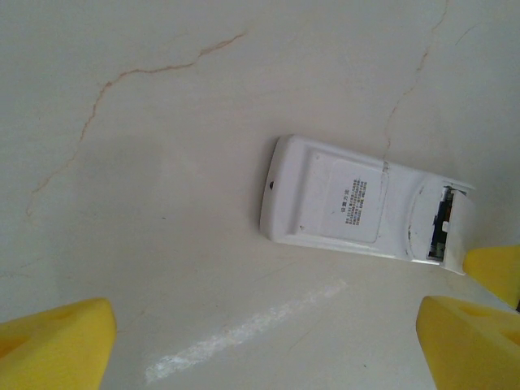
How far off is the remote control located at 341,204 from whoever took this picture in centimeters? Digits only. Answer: 16.6
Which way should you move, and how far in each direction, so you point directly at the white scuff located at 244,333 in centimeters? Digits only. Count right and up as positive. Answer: -1.0, -6.9
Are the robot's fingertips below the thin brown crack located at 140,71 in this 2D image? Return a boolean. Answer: true
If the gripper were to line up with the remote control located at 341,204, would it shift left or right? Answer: right
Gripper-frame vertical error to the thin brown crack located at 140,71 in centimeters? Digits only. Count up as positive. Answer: 6.0
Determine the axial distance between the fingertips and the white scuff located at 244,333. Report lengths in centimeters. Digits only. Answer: 5.3
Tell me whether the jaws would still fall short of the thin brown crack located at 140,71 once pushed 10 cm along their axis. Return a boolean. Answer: false
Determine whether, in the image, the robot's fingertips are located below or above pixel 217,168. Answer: below
